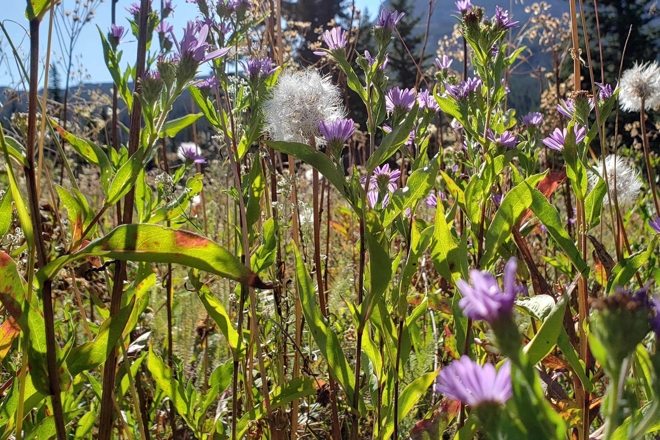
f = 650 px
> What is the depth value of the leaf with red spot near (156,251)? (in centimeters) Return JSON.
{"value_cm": 30.8}
